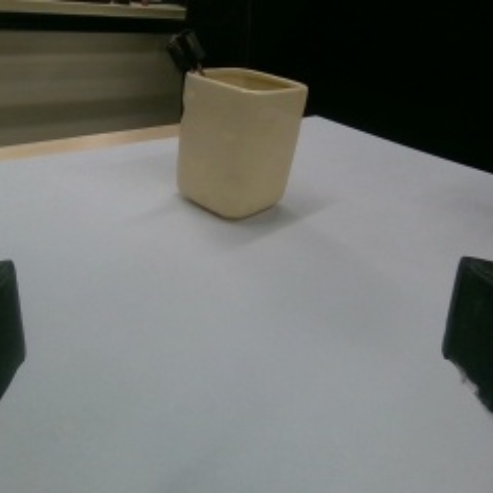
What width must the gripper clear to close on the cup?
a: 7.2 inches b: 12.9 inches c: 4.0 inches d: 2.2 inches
c: 4.0 inches
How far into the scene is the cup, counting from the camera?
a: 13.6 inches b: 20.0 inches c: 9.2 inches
a: 13.6 inches
